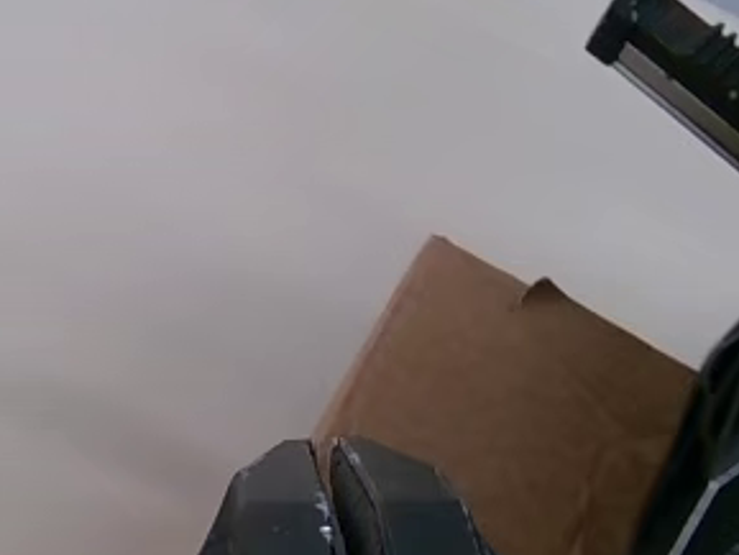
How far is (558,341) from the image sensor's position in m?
0.140

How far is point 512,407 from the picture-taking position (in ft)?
0.407

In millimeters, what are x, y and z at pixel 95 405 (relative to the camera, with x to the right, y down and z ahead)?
(-55, 26, 198)

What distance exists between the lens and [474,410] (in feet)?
0.393

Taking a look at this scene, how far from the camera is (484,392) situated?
0.123m

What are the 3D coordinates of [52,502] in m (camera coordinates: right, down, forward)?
(-0.058, 0.041, 0.177)

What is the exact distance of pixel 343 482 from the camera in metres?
0.082

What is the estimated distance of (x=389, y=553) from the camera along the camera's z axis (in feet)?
0.228

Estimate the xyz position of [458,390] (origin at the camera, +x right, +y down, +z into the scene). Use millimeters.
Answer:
(10, 13, 122)

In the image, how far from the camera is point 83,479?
183mm

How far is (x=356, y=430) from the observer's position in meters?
0.114

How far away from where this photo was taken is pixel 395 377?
12.3cm
